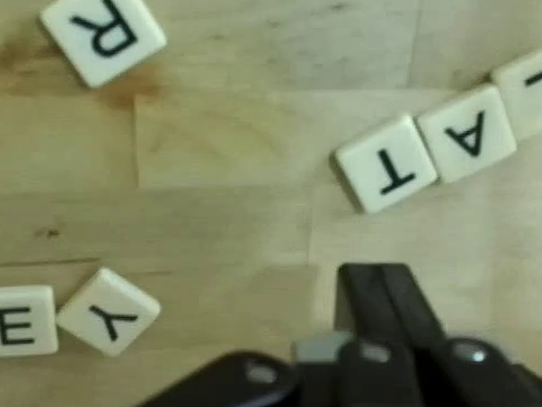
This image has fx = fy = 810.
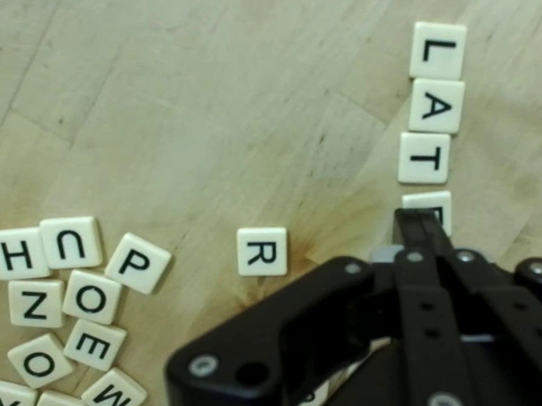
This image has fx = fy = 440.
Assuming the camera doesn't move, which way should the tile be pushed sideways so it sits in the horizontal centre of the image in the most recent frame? Right
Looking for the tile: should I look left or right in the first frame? Right
